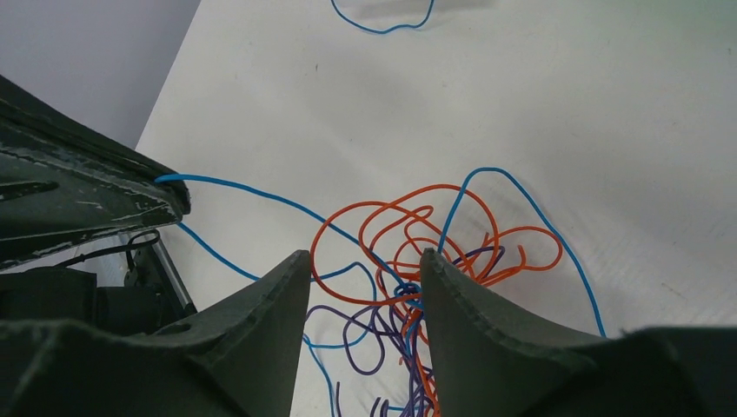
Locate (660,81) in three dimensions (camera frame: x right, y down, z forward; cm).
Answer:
(14.2, -6.4, 18.1)

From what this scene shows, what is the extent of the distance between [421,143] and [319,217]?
103 mm

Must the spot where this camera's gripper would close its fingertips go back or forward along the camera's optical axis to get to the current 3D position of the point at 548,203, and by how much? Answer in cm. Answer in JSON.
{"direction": "forward", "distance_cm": 5.4}

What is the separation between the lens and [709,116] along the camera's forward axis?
0.168 m

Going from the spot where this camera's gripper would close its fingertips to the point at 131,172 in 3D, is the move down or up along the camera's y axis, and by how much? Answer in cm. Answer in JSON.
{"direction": "up", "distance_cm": 3.1}

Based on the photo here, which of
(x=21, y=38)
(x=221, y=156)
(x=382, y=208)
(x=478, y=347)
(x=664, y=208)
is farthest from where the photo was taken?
(x=21, y=38)

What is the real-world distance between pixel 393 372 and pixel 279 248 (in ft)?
0.480

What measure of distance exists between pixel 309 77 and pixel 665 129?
266 mm

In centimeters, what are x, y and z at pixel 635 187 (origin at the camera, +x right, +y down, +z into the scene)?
(12.9, -1.2, 18.0)

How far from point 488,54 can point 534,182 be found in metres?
0.091

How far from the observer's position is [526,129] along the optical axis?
0.710ft

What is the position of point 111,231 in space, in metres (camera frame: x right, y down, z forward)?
(-0.089, 0.007, 0.128)

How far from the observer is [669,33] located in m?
0.182

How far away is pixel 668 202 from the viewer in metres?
0.172

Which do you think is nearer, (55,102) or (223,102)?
(223,102)

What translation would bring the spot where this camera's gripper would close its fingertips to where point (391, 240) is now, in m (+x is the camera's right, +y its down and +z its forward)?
(0.017, 0.002, 0.111)

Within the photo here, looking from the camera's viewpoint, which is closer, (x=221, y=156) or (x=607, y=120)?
(x=607, y=120)

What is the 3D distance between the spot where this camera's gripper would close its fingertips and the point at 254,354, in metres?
0.079

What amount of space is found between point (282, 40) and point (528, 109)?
10.42 inches

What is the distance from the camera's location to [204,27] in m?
0.485

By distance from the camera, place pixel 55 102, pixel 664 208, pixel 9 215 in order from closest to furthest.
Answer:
pixel 9 215 < pixel 664 208 < pixel 55 102

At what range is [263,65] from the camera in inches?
15.21

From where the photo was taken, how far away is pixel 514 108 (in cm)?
22.2

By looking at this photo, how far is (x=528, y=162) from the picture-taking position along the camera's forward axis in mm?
213

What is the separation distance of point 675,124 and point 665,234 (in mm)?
52

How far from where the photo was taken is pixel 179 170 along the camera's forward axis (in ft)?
1.523
